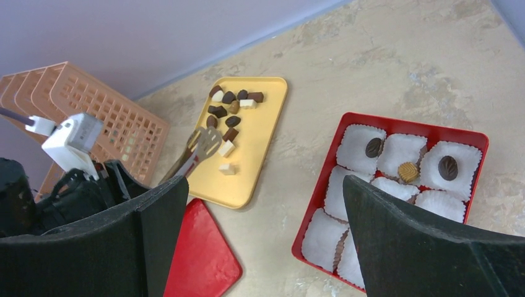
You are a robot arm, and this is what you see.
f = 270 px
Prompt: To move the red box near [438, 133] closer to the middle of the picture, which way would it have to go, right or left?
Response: Left

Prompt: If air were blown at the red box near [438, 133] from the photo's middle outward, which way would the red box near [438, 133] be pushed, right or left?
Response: Right

